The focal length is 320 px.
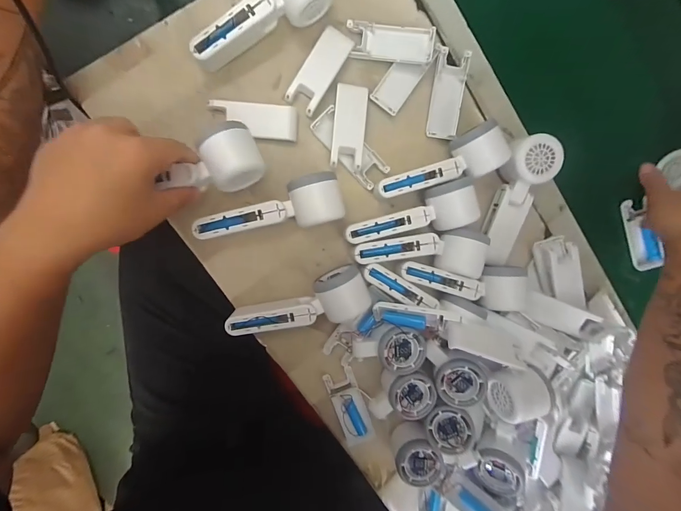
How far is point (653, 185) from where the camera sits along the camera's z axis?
423mm

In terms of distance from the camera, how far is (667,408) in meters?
0.275

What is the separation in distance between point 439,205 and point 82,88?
1.403 feet

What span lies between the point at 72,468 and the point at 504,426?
1274 mm

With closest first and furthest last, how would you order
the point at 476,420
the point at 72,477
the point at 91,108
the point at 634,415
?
1. the point at 634,415
2. the point at 91,108
3. the point at 476,420
4. the point at 72,477

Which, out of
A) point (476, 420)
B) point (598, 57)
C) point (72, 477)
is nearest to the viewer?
point (476, 420)

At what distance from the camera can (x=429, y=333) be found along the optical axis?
397mm

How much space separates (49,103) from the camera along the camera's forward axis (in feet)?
1.604

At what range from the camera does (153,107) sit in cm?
37.0

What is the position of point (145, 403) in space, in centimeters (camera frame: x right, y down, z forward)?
(-26.7, 20.2, 43.8)

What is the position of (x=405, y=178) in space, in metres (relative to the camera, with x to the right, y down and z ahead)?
(0.076, -0.091, 0.379)

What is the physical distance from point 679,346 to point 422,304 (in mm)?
235

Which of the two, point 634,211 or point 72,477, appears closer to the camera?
point 634,211

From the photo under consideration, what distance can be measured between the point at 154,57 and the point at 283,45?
0.483 feet

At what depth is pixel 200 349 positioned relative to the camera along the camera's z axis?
0.467m

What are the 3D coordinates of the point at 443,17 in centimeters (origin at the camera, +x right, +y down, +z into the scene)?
(13.0, -30.2, 40.5)

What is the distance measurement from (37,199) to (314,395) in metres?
0.348

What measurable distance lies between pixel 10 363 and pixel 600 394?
66.3 cm

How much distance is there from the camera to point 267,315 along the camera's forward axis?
365mm

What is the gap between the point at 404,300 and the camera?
0.383 metres

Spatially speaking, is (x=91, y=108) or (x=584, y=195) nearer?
(x=91, y=108)

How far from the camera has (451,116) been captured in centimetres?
41.1
